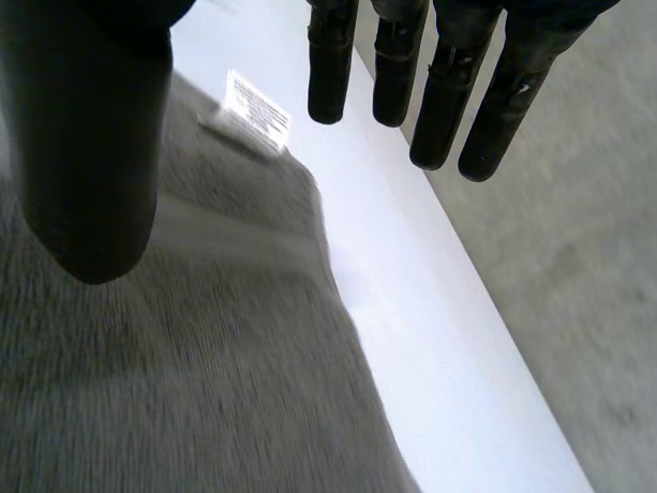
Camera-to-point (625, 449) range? Depth: 48.6 centimetres.
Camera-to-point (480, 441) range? Around 39.8 centimetres.
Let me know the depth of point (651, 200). Depth: 48.2 centimetres.
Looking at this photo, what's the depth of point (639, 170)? About 49.0 centimetres.
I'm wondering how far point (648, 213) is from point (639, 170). Estimated: 5.1 centimetres.
